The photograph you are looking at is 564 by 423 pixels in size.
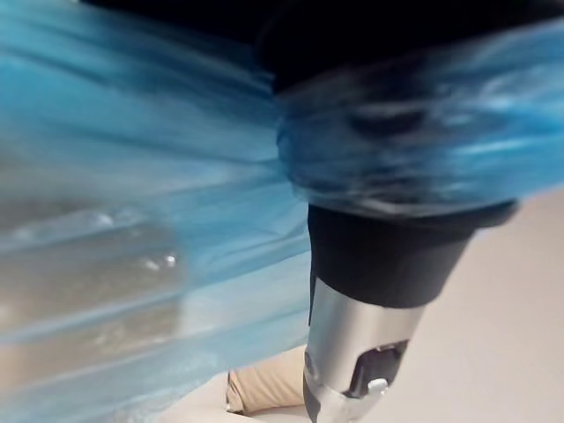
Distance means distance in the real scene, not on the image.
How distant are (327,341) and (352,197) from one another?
0.184 feet

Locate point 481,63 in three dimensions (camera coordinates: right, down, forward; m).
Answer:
(0.040, -0.033, 0.055)

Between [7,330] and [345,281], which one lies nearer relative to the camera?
[345,281]

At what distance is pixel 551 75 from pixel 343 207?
74 mm

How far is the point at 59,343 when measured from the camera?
13.4 centimetres

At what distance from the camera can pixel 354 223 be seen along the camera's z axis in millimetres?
77

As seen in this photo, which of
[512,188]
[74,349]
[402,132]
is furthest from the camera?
[74,349]

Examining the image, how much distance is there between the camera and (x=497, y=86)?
2.57 inches

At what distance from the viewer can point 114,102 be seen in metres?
0.11

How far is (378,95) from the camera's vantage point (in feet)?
0.20

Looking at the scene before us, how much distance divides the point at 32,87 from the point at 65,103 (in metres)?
0.01

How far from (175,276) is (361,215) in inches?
4.32

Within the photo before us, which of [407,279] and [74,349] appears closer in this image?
[407,279]

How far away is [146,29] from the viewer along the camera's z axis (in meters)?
0.11

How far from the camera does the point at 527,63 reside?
0.227ft

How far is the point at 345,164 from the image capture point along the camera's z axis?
0.256 ft

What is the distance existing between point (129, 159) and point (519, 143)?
0.477ft

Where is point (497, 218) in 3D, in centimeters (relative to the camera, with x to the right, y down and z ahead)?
(7.7, -0.1, 9.8)

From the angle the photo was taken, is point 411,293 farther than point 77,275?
No

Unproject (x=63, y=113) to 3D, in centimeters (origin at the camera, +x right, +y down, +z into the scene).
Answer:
(-8.6, -4.1, 10.2)

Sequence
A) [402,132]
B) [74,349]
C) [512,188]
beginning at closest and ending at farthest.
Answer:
[402,132] → [512,188] → [74,349]

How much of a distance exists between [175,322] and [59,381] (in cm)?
7.9

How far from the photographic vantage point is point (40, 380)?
0.15 metres
